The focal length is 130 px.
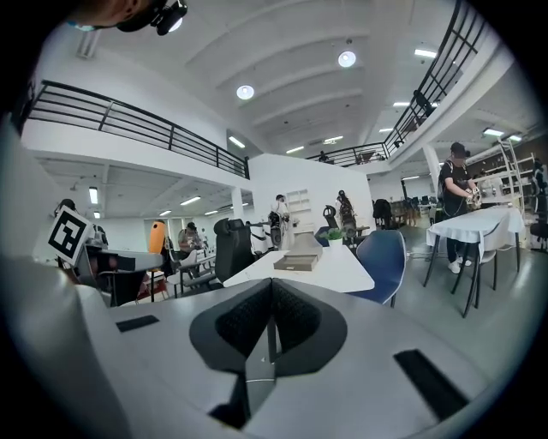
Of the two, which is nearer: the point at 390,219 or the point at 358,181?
the point at 390,219

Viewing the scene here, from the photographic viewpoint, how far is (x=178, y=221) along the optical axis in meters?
6.432

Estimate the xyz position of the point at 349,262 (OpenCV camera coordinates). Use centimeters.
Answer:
(41.1, 24.8, 62.4)

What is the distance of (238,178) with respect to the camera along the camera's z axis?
13.415ft

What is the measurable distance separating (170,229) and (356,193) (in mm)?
8685

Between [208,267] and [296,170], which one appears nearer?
[208,267]

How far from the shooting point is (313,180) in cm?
381.6

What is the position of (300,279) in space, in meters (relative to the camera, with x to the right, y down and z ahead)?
(0.125, 0.289, 0.564)

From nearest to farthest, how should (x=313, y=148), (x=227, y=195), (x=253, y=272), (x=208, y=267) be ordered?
(x=253, y=272)
(x=208, y=267)
(x=227, y=195)
(x=313, y=148)

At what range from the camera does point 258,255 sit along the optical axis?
170.1 centimetres

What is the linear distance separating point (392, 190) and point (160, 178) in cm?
822.0

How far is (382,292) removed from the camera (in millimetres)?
742

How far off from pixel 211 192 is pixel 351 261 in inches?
191.61

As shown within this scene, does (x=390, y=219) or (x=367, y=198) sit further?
(x=367, y=198)

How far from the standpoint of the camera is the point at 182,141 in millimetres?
2483

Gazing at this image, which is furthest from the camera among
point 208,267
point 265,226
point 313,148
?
point 313,148

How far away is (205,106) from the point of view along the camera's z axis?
10.057ft

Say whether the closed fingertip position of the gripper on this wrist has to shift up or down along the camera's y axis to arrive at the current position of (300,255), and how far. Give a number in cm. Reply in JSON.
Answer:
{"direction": "down", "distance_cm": 19.2}

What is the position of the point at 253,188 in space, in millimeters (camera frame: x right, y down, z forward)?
(-760, -1081, 4697)

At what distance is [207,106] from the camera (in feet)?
10.260

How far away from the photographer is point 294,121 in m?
5.572

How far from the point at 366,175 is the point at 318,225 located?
2.128 metres

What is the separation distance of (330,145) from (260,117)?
15.411 ft

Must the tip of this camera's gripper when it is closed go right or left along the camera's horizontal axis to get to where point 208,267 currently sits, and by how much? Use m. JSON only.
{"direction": "left", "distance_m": 1.740}

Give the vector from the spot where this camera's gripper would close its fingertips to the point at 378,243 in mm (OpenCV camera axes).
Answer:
(870, 169, 787)

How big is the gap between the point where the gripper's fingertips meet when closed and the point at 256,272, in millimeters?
706

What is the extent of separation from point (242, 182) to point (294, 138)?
481.9 centimetres
